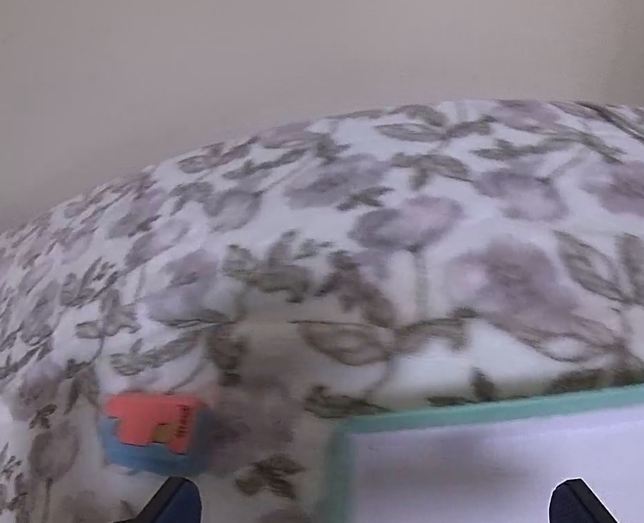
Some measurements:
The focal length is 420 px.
What depth would a depth sensor at the camera report for point (145, 303)? A rough figure will do.
0.29 meters
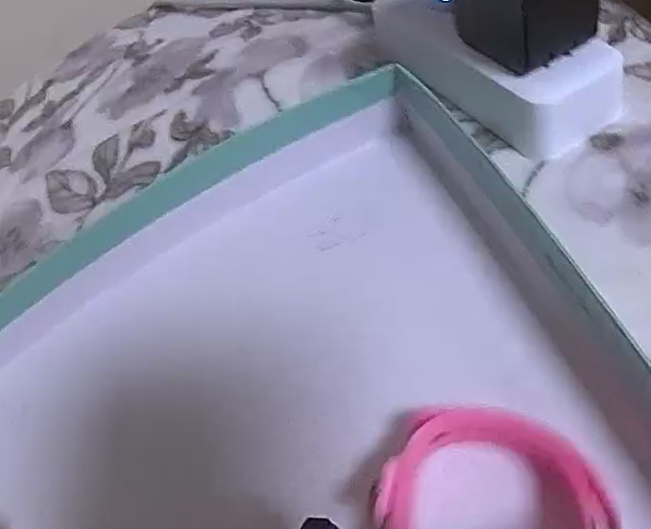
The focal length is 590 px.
What depth would a depth sensor at the camera report for point (411, 109)? A rough figure will do.
0.22 meters
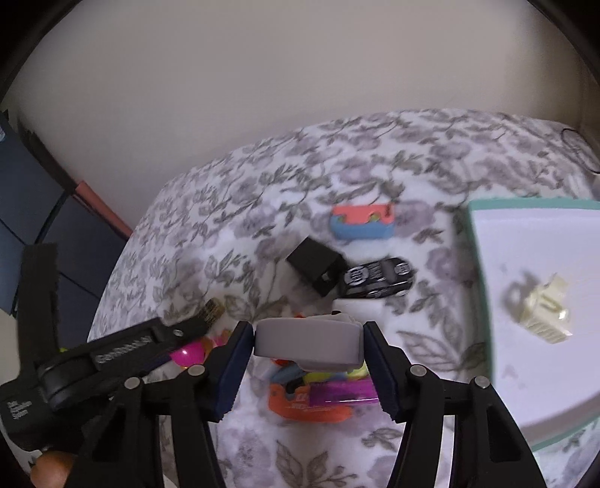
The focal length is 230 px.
What depth would a depth sensor at the camera report for point (294, 438)? A rough figure will do.
0.17 meters
